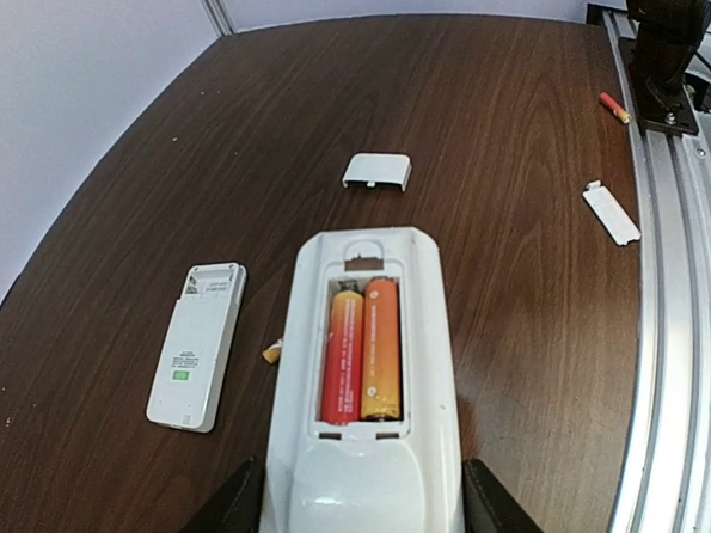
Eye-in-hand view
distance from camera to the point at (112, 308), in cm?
about 34.7 centimeters

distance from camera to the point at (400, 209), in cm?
about 32.4 centimeters

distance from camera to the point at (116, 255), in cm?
about 39.1 centimeters

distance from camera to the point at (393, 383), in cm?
about 9.8 centimeters

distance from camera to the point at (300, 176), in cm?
about 37.8 centimeters

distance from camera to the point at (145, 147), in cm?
about 51.0 centimeters

